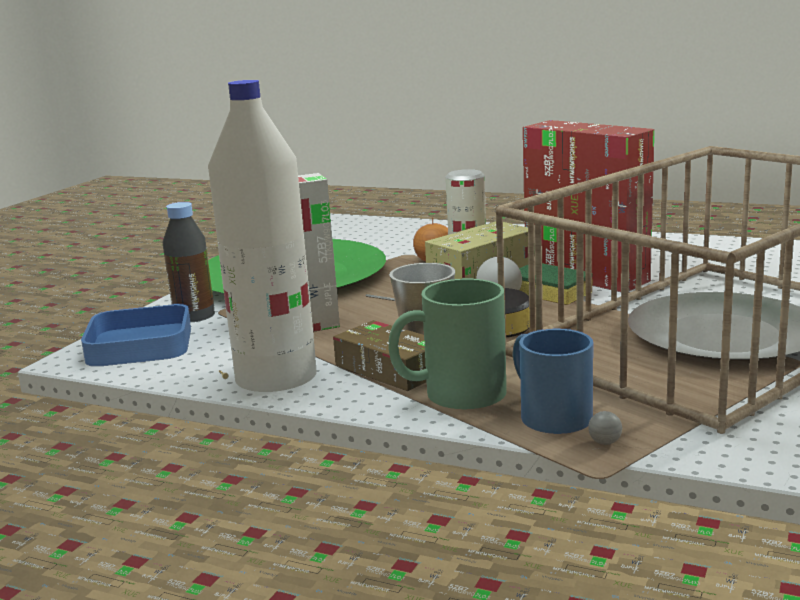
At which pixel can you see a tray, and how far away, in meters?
[137,328], 1.209 meters

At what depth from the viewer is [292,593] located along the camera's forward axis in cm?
222.9

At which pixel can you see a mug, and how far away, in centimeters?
(459, 343), 91.9 centimeters

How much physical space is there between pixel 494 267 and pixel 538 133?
0.20 meters

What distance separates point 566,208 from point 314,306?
0.36m

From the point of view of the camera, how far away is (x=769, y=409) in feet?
2.97

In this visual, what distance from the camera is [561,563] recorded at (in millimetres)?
2275

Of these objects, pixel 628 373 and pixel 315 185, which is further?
pixel 315 185

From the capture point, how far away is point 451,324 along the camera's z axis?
3.001ft

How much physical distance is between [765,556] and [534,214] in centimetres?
161.5

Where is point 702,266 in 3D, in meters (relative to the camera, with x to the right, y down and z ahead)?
(0.395, -0.044, 1.276)

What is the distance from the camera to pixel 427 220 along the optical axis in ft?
5.36

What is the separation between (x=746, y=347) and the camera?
1.03 meters

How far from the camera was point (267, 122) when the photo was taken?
0.95 metres

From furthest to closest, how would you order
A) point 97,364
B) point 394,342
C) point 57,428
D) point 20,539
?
1. point 57,428
2. point 20,539
3. point 97,364
4. point 394,342

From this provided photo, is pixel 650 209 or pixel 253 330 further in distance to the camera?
pixel 650 209

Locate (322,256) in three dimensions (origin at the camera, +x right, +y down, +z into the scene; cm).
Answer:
(-9.0, -5.1, 114.0)

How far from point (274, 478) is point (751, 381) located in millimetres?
2018

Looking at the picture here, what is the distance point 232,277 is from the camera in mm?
980
